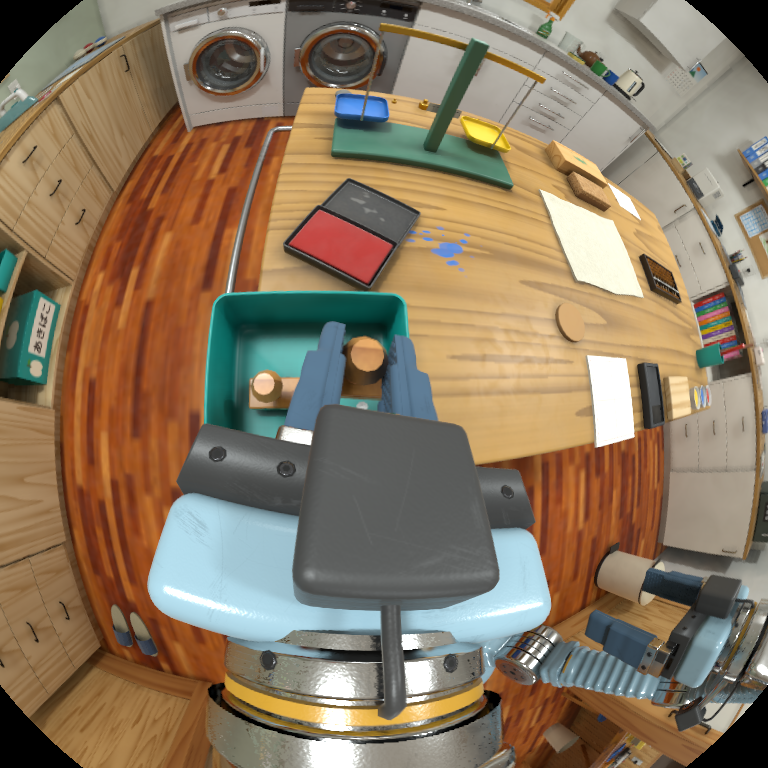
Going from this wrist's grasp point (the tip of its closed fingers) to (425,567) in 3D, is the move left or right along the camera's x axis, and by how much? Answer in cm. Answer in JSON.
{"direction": "right", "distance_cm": 1.6}

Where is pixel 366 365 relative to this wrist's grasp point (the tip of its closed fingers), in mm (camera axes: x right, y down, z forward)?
(2, 9, -20)

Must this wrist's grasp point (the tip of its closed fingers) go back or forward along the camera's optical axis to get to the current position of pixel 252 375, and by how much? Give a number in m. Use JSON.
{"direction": "forward", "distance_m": 0.107}

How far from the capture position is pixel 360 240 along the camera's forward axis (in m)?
0.300

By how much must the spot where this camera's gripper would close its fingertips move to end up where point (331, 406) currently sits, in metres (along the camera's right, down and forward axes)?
(0.000, 0.022, -0.102)

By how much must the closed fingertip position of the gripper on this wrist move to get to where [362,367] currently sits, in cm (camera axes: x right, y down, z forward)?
(0.0, 1.0, -2.0)

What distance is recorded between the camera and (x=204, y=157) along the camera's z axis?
40.83 inches

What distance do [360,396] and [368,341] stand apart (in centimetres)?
5.3

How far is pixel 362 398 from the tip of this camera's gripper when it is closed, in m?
0.042

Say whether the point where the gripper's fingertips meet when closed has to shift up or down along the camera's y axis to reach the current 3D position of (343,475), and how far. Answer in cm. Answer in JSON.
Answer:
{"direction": "down", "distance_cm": 3.2}

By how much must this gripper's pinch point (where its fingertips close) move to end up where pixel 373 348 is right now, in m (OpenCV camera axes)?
(0.005, 0.001, -0.018)

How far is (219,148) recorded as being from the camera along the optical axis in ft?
3.487

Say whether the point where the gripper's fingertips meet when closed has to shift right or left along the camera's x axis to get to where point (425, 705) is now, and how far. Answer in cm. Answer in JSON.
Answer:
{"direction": "right", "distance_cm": 1.7}

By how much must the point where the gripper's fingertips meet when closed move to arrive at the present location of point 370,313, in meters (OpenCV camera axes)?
(-0.002, -0.048, 0.113)

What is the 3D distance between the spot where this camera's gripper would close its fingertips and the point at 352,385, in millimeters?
33

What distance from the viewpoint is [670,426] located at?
1.335m

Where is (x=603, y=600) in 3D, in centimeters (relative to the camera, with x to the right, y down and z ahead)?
(130.4, 128.6, 105.5)

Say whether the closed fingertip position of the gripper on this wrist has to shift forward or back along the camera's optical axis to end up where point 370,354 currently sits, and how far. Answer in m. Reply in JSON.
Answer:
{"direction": "back", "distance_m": 0.018}

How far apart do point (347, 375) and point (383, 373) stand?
0.018 metres
